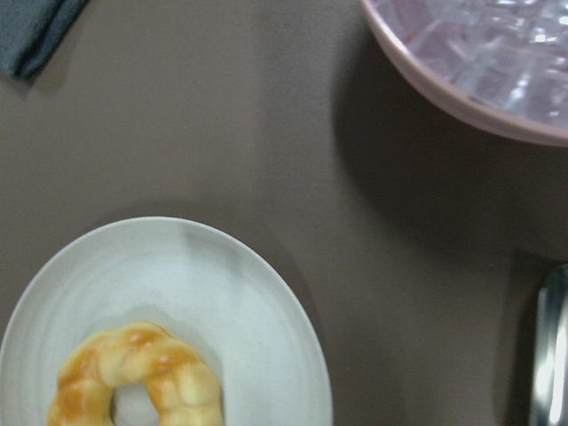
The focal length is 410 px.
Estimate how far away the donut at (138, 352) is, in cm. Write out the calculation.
Physical size ≈ 8.5 cm
Opposite edges: (59, 373), (213, 373)
Size in pixels = 213 - 59 = 154 px
Distance = focal length * physical size / size in pixels = 410 * 8.5 / 154 = 22.6 cm
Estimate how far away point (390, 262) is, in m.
0.232
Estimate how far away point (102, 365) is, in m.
0.221
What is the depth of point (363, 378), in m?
0.230
